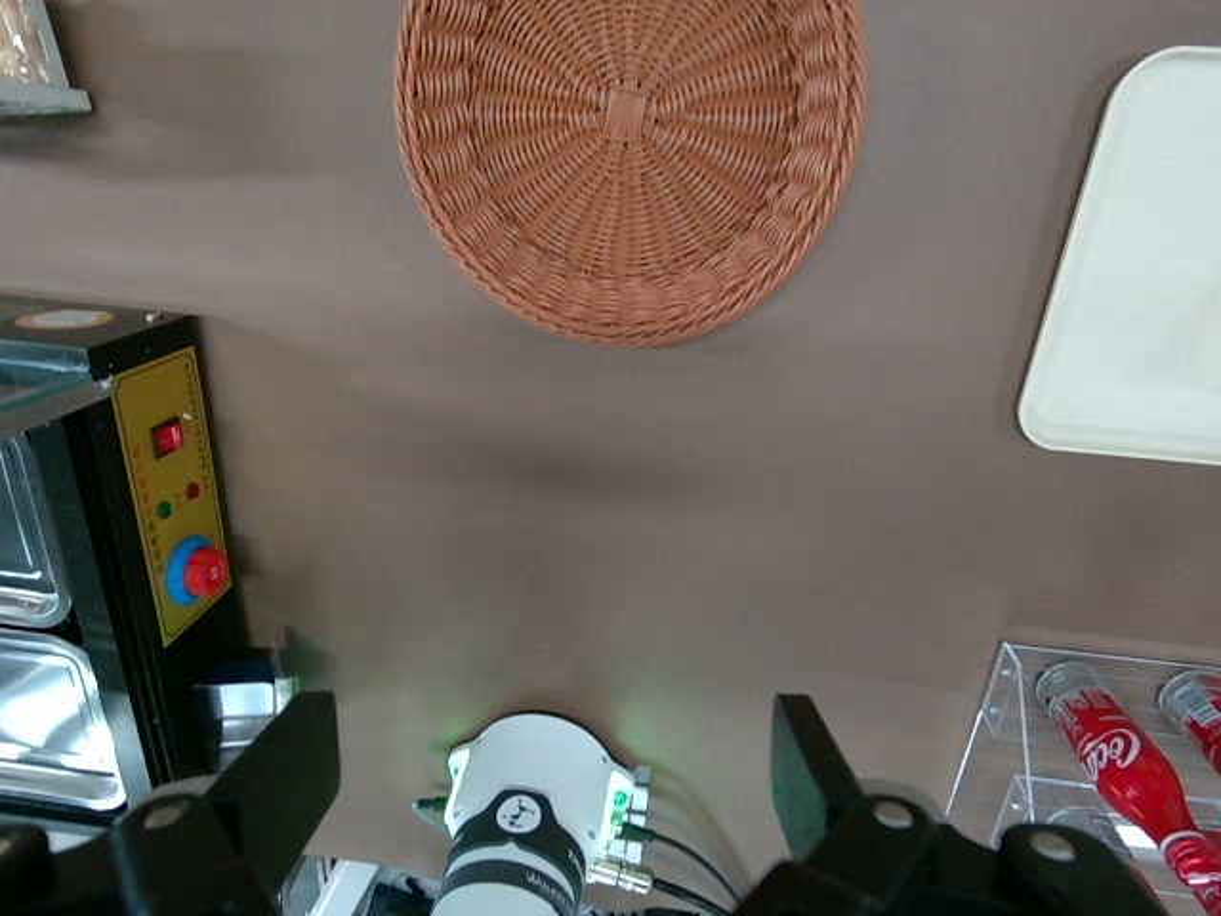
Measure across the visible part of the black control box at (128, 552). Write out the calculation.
Real span ~ 40.4 cm
Edges: (89, 305), (164, 780)
Span in pixels = sqrt((164 - 89)**2 + (780 - 305)**2) = 481 px
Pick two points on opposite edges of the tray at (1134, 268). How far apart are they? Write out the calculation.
Real span ~ 25.8 cm
Edges: (1118, 83), (1118, 455)
Span in pixels = 455 - 83 = 372 px
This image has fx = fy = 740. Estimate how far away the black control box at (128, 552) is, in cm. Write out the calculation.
Distance = focal length * real span / span in pixels = 740 * 40.4 / 481 = 62.2 cm
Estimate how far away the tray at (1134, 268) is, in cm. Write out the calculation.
Distance = focal length * real span / span in pixels = 740 * 25.8 / 372 = 51.3 cm
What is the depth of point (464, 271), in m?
0.508
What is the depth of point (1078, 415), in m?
0.550
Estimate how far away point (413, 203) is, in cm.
54.4
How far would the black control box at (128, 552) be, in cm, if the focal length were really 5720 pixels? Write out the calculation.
Distance = focal length * real span / span in pixels = 5720 * 40.4 / 481 = 480.4 cm
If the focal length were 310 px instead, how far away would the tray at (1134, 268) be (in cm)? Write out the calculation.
Distance = focal length * real span / span in pixels = 310 * 25.8 / 372 = 21.5 cm
